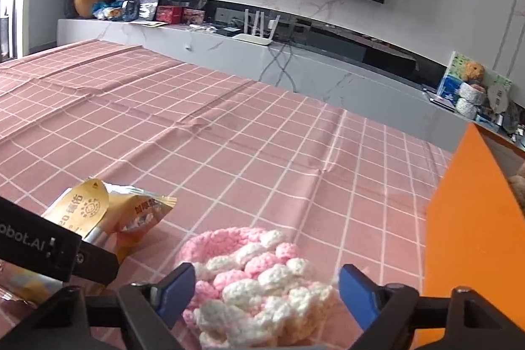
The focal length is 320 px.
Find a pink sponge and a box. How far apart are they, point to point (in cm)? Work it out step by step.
Pink sponge: pixel (225, 278), depth: about 16.8 cm
Box: pixel (167, 14), depth: about 170.5 cm
Difference across the image: about 135.8 cm
Depth difference = 170.5 - 16.8 = 153.7 cm
Total distance = sqrt(difference across the image^2 + depth difference^2) = sqrt(135.8^2 + 153.7^2) = 205.1 cm
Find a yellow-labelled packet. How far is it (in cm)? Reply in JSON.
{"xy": [110, 217], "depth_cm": 17.3}
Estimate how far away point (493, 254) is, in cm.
14.2
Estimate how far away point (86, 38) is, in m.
1.780
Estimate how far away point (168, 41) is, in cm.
160.4
